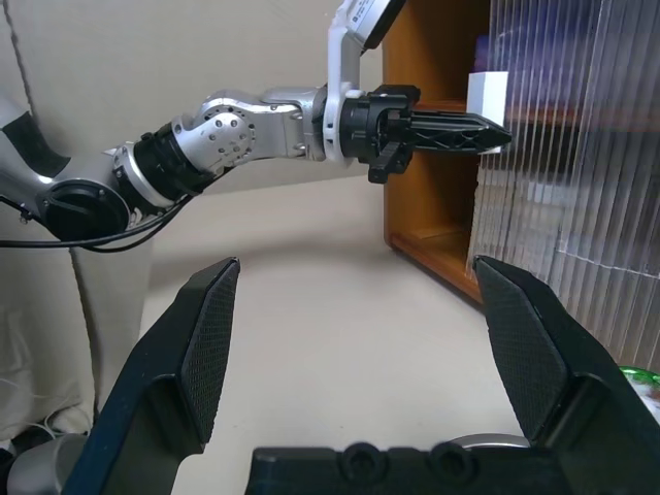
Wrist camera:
Q1. At what distance from the camera does pixel (141, 145) appear in inches? Digits only.
A1. 13.0

Q2. For this image, determine the depth of pixel (410, 265). (in inches) Digits only.
A2. 16.6

Q3. Distance from camera: which is greater, pixel (390, 219) or pixel (275, 459)?
A3. pixel (390, 219)

Q4. From where the camera stands, is pixel (446, 141) or pixel (549, 141) closer?
A4. pixel (549, 141)

